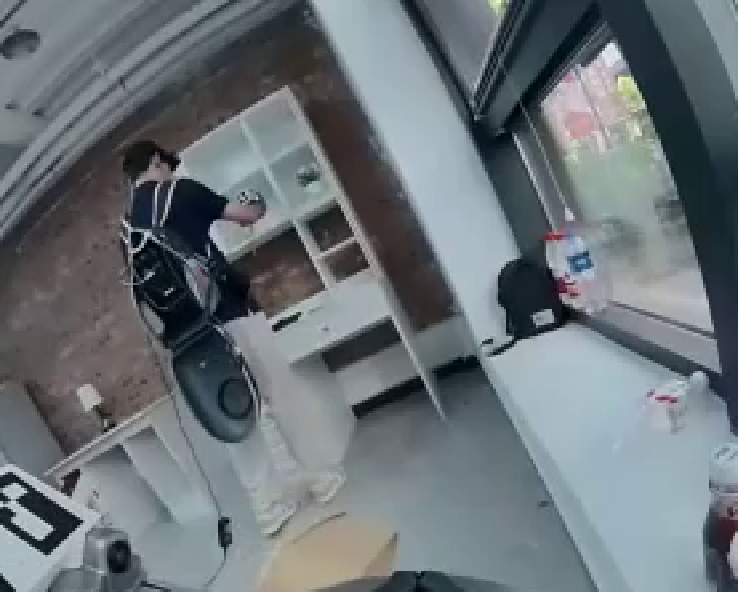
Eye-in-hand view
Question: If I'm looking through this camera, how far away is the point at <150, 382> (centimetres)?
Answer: Approximately 281.5 cm.

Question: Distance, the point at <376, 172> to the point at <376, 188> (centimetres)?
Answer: Approximately 9.7 cm.

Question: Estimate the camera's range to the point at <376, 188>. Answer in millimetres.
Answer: Approximately 2489 mm.

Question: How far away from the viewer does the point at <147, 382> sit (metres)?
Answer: Approximately 2.818 m.

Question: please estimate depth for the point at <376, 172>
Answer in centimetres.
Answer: Approximately 247.7 cm.

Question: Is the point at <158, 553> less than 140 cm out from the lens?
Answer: No.

